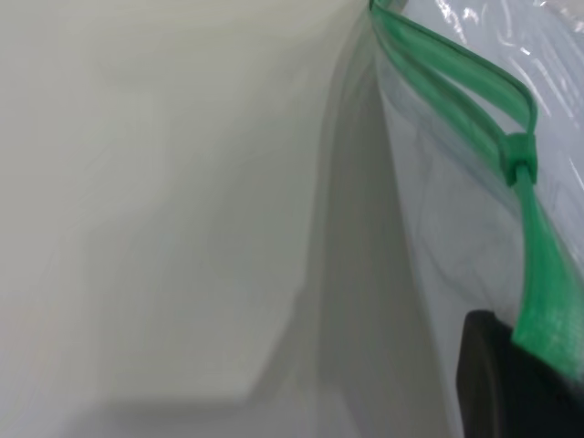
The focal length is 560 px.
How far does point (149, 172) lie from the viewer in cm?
25.6

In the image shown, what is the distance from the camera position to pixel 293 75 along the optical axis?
0.949ft

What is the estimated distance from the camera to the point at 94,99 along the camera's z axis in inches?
10.32

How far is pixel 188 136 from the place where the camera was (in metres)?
0.266

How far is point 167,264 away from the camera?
0.798 ft

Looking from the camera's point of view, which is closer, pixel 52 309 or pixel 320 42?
pixel 52 309

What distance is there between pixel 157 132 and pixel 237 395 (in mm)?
125

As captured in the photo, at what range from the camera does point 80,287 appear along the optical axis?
9.16 inches

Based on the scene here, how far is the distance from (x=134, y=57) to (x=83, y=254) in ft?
0.332

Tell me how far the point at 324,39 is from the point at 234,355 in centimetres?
17.3

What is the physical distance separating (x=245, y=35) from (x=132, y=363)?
0.173 meters

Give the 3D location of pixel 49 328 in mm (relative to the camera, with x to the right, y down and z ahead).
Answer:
(-99, 41, 225)

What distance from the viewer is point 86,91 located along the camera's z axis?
263 millimetres

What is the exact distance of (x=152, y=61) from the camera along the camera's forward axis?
0.904ft

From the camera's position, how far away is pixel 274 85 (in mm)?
285

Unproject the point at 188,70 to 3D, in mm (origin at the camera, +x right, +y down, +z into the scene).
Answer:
(-54, -77, 278)

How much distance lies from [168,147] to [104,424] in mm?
121

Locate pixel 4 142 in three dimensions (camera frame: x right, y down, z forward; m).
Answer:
(-0.126, -0.036, 0.242)

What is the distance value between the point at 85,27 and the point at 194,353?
0.166m
